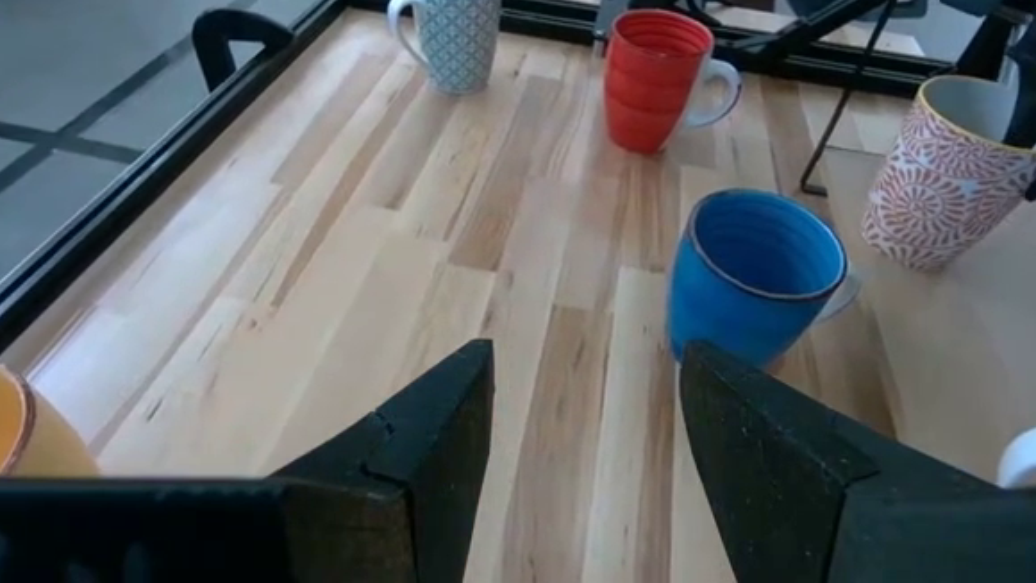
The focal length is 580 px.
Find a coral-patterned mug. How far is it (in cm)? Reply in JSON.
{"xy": [949, 167], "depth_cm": 34.5}
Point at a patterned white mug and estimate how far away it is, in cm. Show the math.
Position in the image: (451, 20)
Edges: (387, 21), (498, 29)
Size in pixels = √((498 − 387)² + (29 − 21)²) = 111 px
Real size ≈ 10.1 cm
Distance = focal length × real size ÷ size in pixels = 580 × 10.1 ÷ 111 = 52.8 cm
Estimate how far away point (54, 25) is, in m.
2.276
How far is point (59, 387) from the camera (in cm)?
33.3
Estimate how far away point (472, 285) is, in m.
0.415
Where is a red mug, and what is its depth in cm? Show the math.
Position in the image: (656, 77)
Edges: (604, 81), (740, 81)
Size in pixels = 740 − 604 = 136 px
Real size ≈ 11.6 cm
Distance = focal length × real size ÷ size in pixels = 580 × 11.6 ÷ 136 = 49.5 cm
